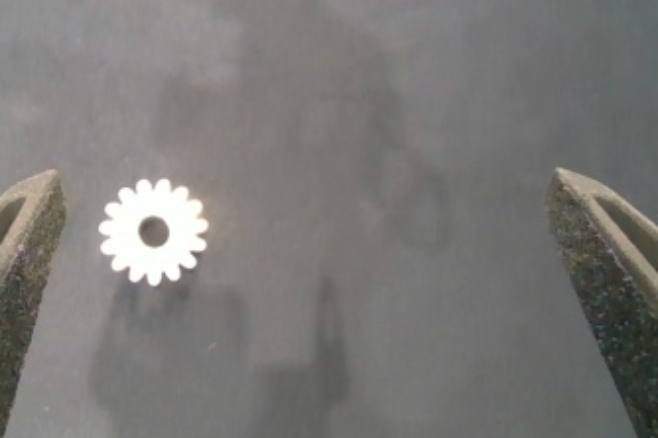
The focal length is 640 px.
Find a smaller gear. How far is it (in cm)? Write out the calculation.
Pixel: (154, 225)
Edges: (101, 232), (203, 232)
Size in the image = 203 − 101 = 102 px
Actual size ≈ 4.8 cm
Depth = focal length × actual size / size in the image = 640 × 4.8 / 102 = 30.1 cm
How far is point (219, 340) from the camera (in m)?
0.335
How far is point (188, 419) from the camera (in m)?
0.330
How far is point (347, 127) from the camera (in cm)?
35.2
